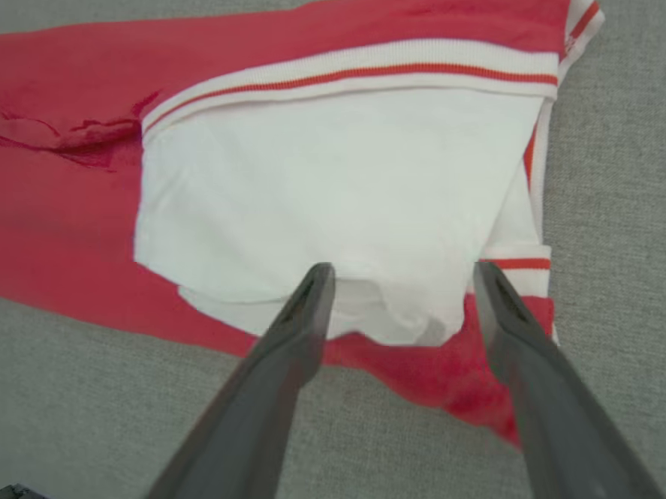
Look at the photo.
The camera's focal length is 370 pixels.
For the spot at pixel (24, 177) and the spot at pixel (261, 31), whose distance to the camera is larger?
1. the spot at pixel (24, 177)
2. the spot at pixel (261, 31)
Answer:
1. the spot at pixel (24, 177)
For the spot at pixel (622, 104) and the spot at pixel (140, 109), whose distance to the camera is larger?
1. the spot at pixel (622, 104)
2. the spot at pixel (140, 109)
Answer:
2. the spot at pixel (140, 109)
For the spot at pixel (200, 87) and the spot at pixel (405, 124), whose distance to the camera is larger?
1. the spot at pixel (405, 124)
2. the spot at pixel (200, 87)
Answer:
2. the spot at pixel (200, 87)
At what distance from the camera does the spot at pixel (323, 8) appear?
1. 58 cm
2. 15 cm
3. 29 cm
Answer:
2. 15 cm
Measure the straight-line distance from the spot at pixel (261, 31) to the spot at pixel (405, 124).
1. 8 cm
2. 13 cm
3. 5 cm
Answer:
1. 8 cm
